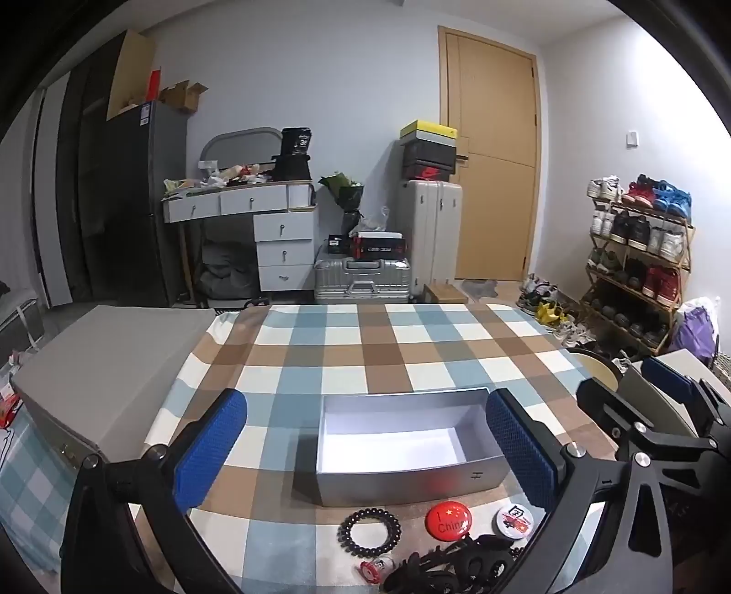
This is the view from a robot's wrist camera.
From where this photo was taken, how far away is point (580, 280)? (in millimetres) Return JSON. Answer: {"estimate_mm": 1582}
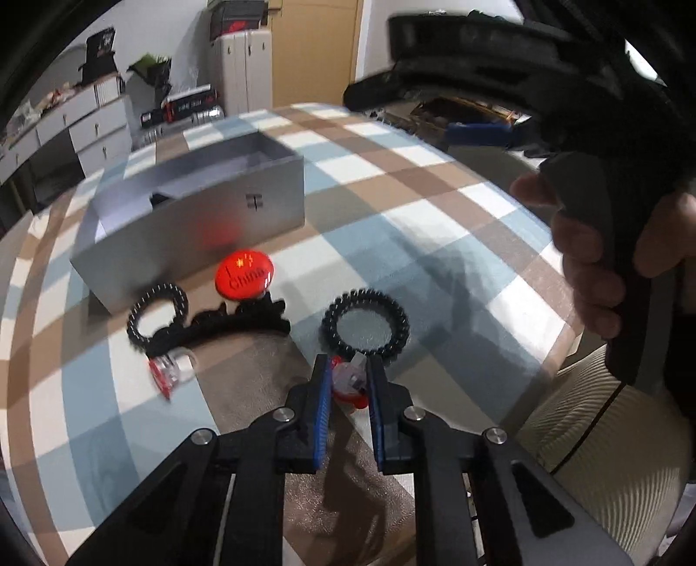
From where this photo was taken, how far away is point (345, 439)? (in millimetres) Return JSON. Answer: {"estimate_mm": 123}
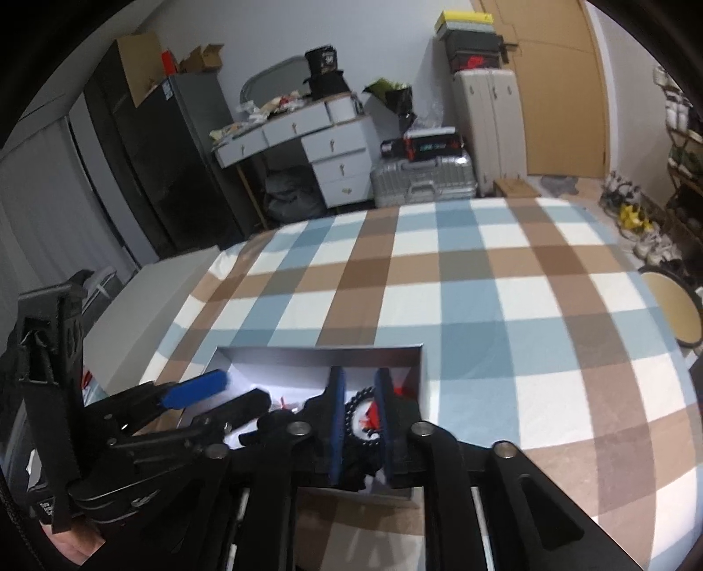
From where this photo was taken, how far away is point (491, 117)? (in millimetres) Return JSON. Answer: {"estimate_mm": 932}
